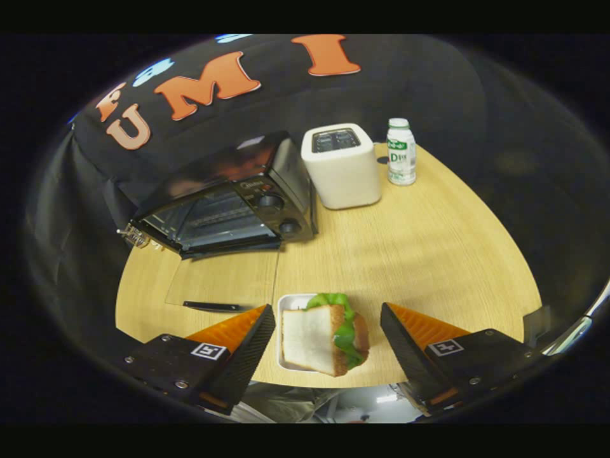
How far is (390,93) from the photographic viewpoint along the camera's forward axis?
48.2 cm

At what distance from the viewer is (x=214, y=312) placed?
0.354 metres

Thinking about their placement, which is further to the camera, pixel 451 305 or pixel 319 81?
pixel 319 81

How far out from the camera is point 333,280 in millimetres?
340

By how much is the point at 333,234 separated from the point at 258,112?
53.6 cm

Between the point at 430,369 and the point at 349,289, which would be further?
the point at 349,289

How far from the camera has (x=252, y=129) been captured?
0.636 metres

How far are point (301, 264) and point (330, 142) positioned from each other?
27.3cm

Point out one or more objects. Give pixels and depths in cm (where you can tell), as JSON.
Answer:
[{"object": "small white tray", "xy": [290, 303], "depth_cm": 32.0}, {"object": "round wooden table", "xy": [422, 254], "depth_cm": 30.8}, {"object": "dark handle", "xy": [213, 306], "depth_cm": 34.5}, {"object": "black toaster oven", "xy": [232, 197]}, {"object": "white pop-up toaster", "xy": [341, 165], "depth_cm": 33.7}]

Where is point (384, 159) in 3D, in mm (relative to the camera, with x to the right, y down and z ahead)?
(214, -225, 519)

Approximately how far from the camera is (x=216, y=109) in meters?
0.556

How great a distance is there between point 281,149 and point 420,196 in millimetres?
302

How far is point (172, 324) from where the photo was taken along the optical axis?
0.368 m

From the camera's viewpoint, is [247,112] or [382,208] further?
[247,112]

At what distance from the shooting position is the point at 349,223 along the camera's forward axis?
16.09 inches

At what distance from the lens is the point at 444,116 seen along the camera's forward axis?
494 millimetres

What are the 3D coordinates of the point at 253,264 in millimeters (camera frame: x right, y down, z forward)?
(-105, 82, 409)

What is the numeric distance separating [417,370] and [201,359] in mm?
101
